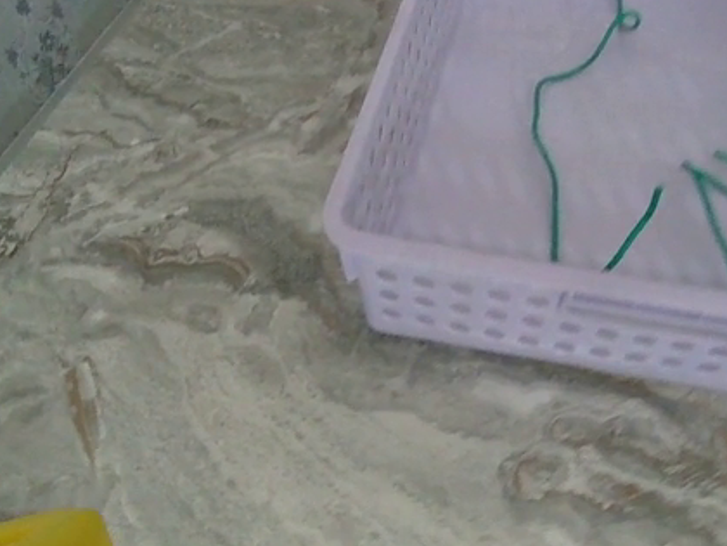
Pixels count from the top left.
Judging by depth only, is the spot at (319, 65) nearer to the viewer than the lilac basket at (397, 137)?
No.
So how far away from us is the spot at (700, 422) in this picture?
274 millimetres.
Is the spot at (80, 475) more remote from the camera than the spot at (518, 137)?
No.
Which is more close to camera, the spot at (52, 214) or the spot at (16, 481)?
The spot at (16, 481).
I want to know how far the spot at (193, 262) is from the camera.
347 millimetres.
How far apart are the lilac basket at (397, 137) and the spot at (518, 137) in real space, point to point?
88 millimetres.
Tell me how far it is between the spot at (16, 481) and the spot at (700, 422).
285 millimetres.
